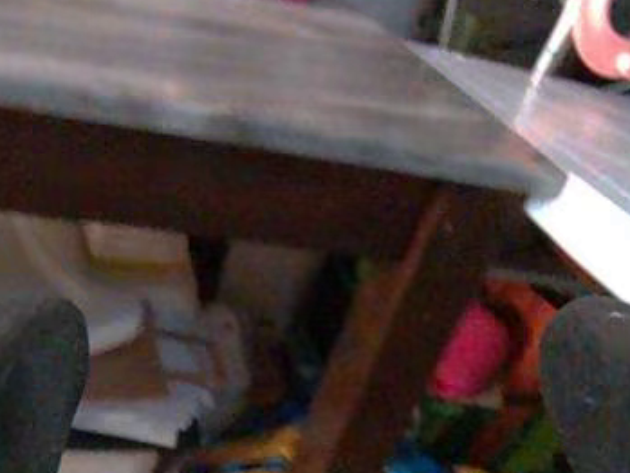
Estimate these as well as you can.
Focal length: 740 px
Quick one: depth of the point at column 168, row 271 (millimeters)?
Around 955 mm.
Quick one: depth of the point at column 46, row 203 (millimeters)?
Around 415 mm.
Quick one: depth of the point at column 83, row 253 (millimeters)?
Around 921 mm.
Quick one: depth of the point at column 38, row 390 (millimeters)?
Around 80 mm.
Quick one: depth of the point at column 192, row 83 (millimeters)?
Around 426 mm.
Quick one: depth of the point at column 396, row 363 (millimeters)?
Around 559 mm.
